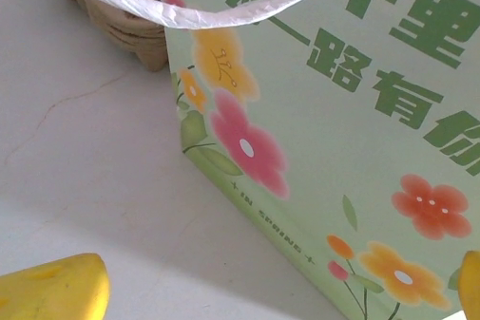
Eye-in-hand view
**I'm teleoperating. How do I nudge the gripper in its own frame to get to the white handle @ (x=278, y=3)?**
1 millimetre left, 58 millimetres up and 52 millimetres forward

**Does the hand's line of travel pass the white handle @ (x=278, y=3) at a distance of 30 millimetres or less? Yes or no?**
No

